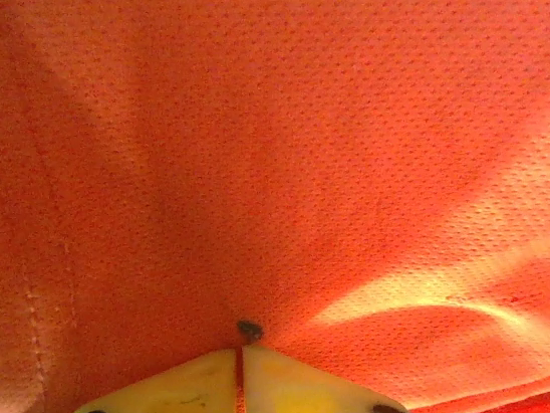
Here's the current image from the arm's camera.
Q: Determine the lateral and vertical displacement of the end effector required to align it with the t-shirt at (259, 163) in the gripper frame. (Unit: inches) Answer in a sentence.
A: Relative to where the gripper currently aims, the t-shirt at (259, 163) lies 0.1 inches right and 2.0 inches up.
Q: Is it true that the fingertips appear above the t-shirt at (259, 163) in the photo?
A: No.
